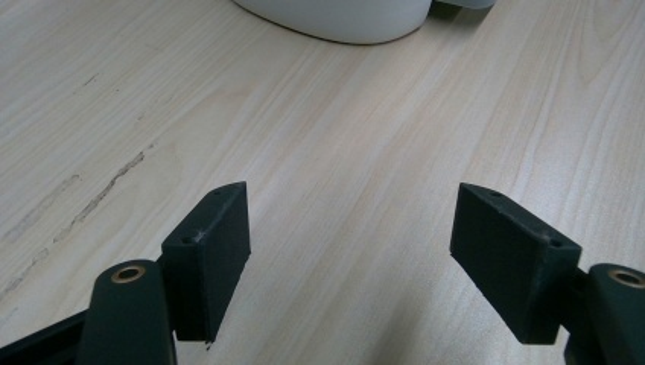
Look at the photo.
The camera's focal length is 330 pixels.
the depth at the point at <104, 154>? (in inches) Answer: Maybe 7.4 in.
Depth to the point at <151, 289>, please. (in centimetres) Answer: It's roughly 6.1 cm from the lens.
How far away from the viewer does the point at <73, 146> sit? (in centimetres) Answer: Around 19.4 cm.
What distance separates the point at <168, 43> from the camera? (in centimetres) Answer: 23.3 cm.
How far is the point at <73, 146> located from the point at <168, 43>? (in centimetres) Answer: That's roughly 9.5 cm.
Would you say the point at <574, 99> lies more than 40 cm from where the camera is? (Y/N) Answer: N
